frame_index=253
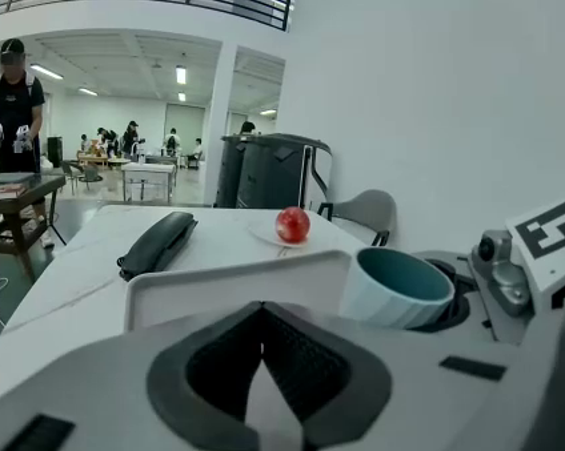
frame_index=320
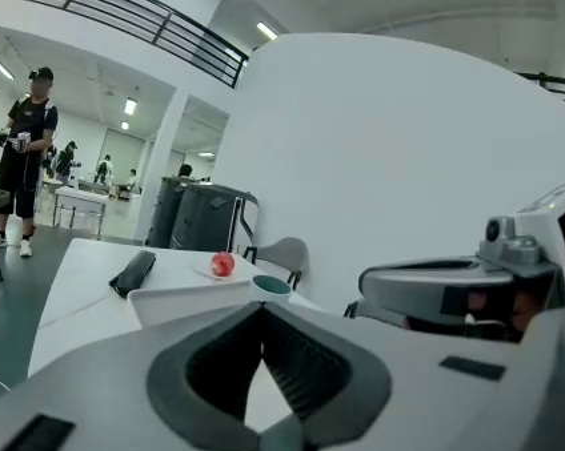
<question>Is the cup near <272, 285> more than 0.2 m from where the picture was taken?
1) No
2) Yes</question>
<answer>2) Yes</answer>
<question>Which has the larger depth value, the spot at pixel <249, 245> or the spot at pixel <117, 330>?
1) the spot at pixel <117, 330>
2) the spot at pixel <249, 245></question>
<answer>2) the spot at pixel <249, 245></answer>
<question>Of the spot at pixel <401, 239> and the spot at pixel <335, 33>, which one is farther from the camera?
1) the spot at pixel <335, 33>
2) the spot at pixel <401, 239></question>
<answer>1) the spot at pixel <335, 33></answer>
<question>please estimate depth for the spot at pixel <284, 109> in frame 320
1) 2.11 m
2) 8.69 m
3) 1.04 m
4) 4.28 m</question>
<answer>1) 2.11 m</answer>
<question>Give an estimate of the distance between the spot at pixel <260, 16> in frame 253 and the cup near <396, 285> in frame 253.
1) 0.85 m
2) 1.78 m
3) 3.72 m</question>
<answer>3) 3.72 m</answer>
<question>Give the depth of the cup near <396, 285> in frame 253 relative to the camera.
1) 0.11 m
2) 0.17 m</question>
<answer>2) 0.17 m</answer>
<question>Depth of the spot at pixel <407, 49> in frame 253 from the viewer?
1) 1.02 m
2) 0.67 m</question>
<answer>1) 1.02 m</answer>
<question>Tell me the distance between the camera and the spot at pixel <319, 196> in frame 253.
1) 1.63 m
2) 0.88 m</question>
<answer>1) 1.63 m</answer>
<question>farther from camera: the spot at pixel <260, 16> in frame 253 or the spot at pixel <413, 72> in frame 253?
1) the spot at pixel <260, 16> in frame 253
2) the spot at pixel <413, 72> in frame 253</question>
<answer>1) the spot at pixel <260, 16> in frame 253</answer>
